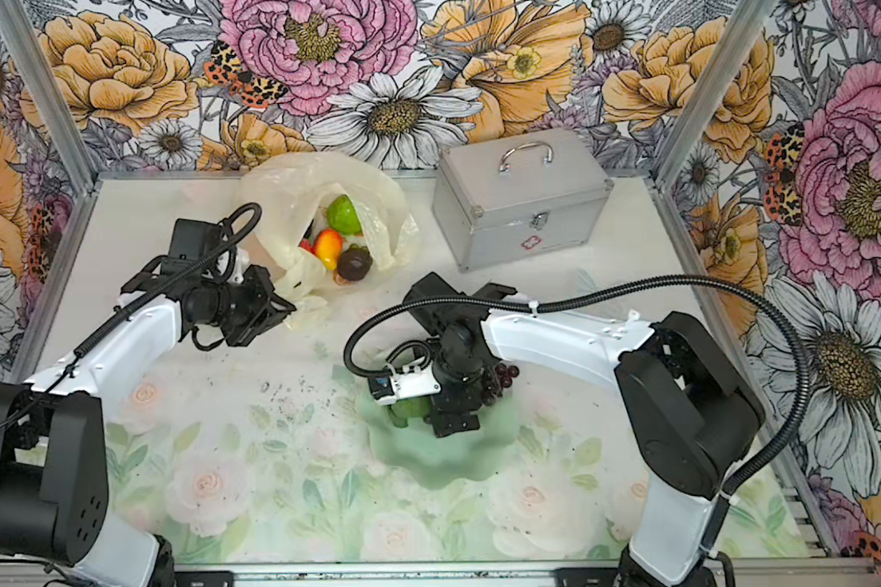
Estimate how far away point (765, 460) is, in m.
0.500
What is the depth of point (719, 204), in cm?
111.5
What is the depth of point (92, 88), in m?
1.127
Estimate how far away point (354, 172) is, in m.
1.048
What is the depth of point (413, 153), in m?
1.260
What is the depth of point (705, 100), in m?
1.126
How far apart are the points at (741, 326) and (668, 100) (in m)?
0.435
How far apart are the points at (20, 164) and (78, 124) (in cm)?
17.3
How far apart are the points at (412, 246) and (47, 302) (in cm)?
67.0
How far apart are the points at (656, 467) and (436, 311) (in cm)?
29.9
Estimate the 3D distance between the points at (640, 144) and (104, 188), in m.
1.102
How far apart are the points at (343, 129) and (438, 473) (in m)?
0.671
